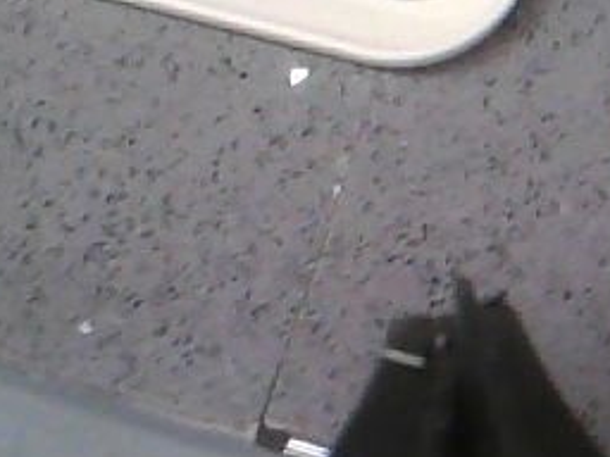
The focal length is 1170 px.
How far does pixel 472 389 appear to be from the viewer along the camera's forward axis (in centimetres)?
9.7

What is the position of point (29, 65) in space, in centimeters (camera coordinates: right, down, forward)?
(-7.2, -4.3, 31.7)

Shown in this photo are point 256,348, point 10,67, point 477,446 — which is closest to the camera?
point 477,446

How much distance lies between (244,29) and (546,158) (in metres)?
0.09

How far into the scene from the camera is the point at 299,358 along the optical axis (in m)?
0.29

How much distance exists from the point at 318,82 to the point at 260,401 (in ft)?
0.26

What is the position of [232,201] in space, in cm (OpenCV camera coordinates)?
(-1.8, -0.7, 29.8)

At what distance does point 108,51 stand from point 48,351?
0.08 meters

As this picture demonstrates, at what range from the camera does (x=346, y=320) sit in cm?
28.6

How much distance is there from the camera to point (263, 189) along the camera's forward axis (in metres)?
0.30

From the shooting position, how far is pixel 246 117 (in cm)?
30.3

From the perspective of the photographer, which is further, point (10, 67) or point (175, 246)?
point (10, 67)

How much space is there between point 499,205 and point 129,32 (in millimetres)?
109

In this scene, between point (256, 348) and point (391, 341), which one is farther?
point (256, 348)

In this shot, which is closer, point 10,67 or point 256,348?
point 256,348

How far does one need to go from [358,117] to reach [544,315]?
0.07m

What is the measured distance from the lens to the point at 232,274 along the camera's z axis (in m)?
0.29

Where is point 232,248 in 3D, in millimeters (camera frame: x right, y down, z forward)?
(-18, 5, 295)

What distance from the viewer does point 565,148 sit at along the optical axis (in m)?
0.29

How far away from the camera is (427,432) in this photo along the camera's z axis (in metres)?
0.09

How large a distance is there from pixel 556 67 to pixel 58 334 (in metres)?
0.14

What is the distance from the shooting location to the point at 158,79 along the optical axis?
1.017 ft

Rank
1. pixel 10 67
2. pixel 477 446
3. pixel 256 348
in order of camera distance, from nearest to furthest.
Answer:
1. pixel 477 446
2. pixel 256 348
3. pixel 10 67
